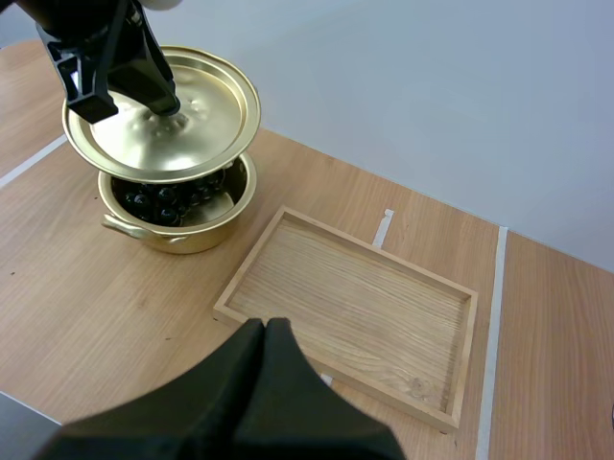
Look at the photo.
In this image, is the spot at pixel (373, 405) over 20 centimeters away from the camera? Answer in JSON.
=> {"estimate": true}
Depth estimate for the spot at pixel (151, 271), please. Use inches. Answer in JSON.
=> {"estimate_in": 16.1}
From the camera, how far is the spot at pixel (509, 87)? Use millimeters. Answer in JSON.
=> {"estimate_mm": 401}
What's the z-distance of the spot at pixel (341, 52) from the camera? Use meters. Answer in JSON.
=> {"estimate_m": 0.446}
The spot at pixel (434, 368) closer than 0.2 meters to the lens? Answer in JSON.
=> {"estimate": false}
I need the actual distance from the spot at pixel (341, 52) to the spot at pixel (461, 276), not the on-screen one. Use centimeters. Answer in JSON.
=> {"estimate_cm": 31.8}
